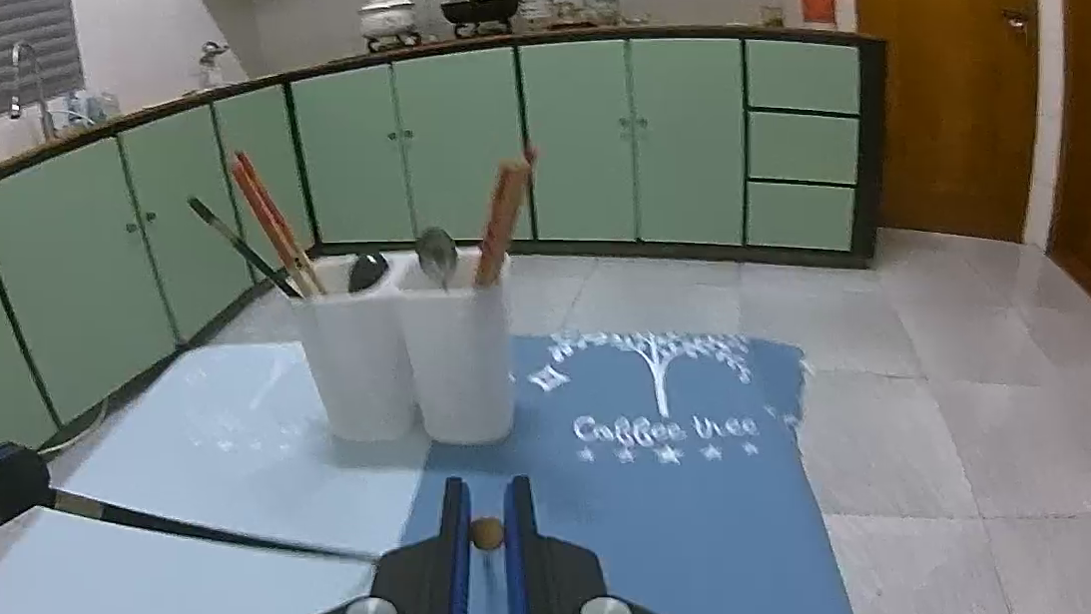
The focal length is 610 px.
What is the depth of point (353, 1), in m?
2.412
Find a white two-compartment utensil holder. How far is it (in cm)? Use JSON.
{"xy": [352, 336], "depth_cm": 40.2}
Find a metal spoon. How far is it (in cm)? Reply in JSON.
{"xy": [435, 251], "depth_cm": 41.8}
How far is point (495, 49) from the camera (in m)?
1.841
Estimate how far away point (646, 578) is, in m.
0.309
